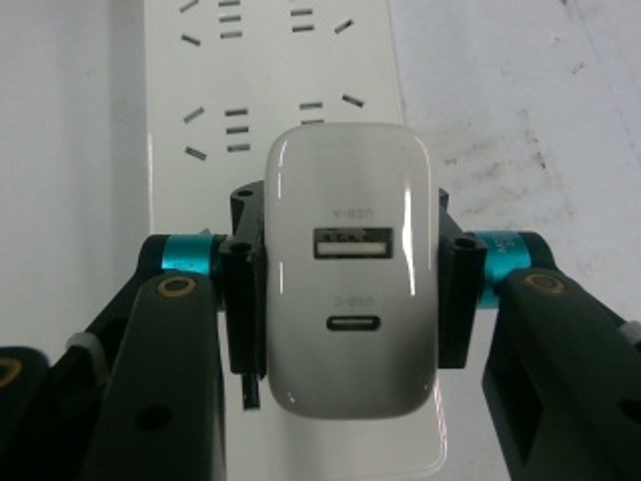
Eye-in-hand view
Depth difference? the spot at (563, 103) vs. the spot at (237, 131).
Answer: 3.8cm
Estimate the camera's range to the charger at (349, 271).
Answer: 8.6cm
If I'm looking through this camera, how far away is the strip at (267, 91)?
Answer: 14.7cm
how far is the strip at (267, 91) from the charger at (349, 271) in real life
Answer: 8.6cm
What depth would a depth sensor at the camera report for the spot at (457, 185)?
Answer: 17.4cm
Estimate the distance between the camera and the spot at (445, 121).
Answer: 17.9cm
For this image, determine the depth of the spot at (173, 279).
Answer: 7.7cm
